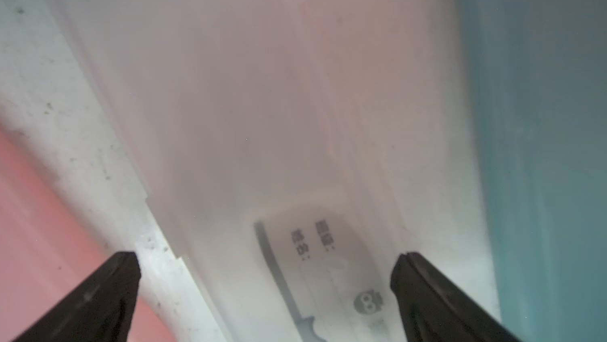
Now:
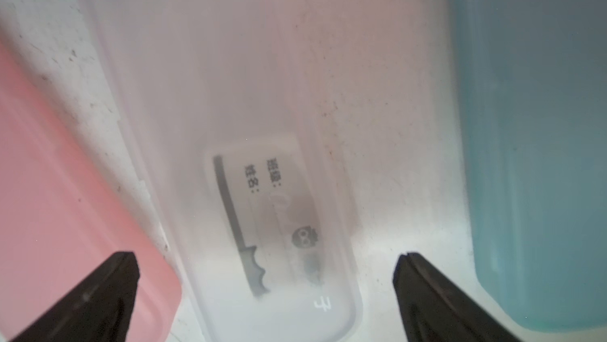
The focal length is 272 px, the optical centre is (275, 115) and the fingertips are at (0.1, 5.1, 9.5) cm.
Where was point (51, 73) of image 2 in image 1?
[27, 128]
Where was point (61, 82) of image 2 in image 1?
[38, 136]
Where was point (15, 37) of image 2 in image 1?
out of view
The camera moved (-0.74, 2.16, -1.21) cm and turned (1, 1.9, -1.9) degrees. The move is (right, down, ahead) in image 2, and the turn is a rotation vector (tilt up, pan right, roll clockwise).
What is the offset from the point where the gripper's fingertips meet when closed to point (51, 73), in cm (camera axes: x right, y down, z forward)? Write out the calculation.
Match in image 1: (27, 128)
Lens distortion: small
Without the rotation = (27, 128) rotated by (-1, -1.9, 1.9) degrees = (9, 125)
Disparity in y = 125 - 73 = 52 px
Pixels from centre = 125 - 115 = 10 px
Depth = (focal length * move down - pixels from centre * move ahead) / disparity = (272 * 2.16 - 10 * (-1.21)) / 52 = (587.52 - (-12.1)) / 52 = 599.62 / 52 = 11.5 cm
Right of the camera: about -9.5 cm
Down from the camera: about -1.6 cm
Offset = (right, down, depth) - fingertips = (-9.5, -1.6, 11.5) - (0.1, 5.1, 9.5) = (-9.6, -6.7, 2.0) cm
If I closed now, would that point be between the fingertips? no
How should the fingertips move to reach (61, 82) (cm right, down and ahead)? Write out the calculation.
Match in image 1: (38, 136)
Lens distortion: small
Without the rotation = (38, 136) rotated by (-1, -1.9, 1.9) degrees = (21, 133)
Disparity in y = 133 - 82 = 51 px
Pixels from centre = 133 - 115 = 18 px
Depth = (focal length * move down - pixels from centre * move ahead) / disparity = (272 * 2.16 - 18 * (-1.21)) / 51 = (587.52 - (-21.78)) / 51 = 609.3 / 51 = 11.9 cm
Right of the camera = (x - centre x) * depth / focal length = (61 - 275) * 11.9 / 272 = -9.4 cm
Down from the camera = (y - centre y) * depth / focal length = (82 - 115) * 11.9 / 272 = -1.4 cm
Offset = (right, down, depth) - fingertips = (-9.4, -1.4, 11.9) - (0.1, 5.1, 9.5) = (-9.5, -6.5, 2.4) cm
If I closed now, would that point be between the fingertips? no
